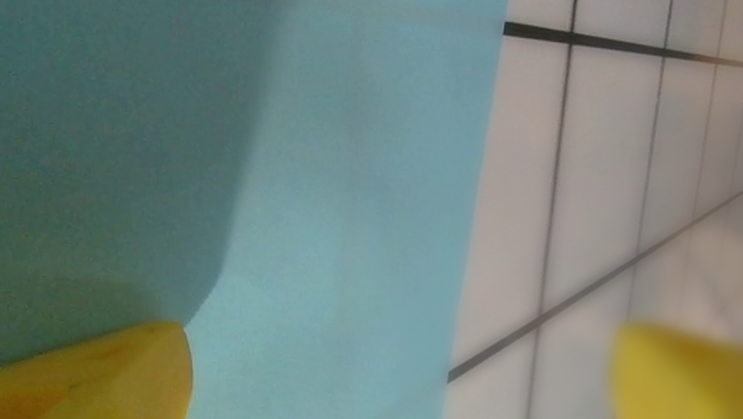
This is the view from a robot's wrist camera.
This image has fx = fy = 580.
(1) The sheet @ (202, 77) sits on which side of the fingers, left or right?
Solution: Left, I think.
